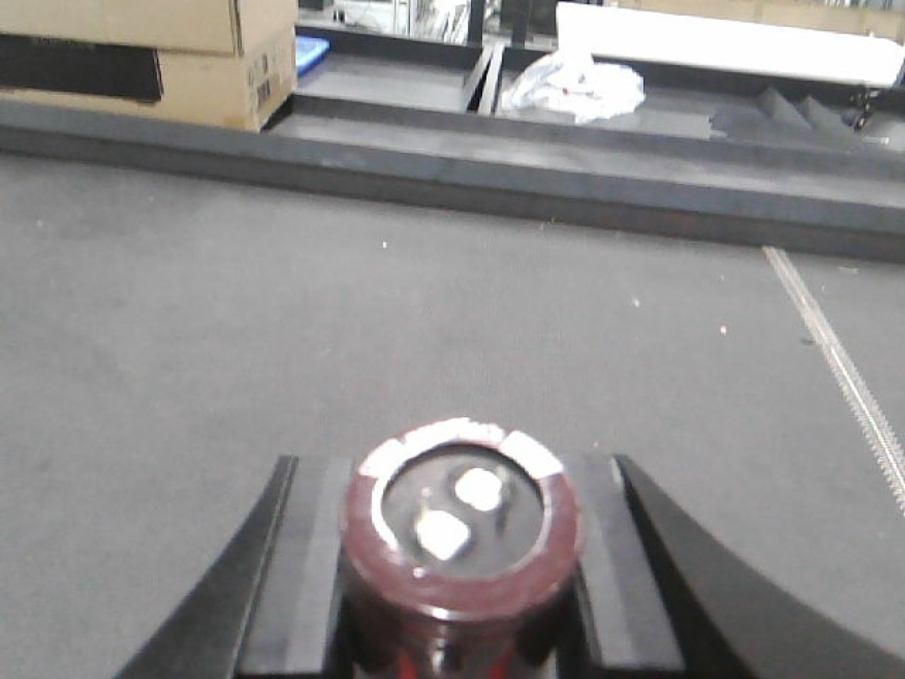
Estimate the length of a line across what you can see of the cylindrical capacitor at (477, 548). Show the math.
True size ≈ 2.8 cm
Endpoints: (344, 548), (580, 548)
Size in pixels = 580 − 344 = 236 px
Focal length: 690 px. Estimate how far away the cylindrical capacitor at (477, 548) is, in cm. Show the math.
Depth = focal length × true size / size in pixels = 690 × 2.8 / 236 = 8.2 cm
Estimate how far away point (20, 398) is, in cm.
58.7
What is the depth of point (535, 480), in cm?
9.1
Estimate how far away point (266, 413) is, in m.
0.59
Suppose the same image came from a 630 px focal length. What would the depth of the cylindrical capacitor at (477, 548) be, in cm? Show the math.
Depth = focal length × true size / size in pixels = 630 × 2.8 / 236 = 7.5 cm
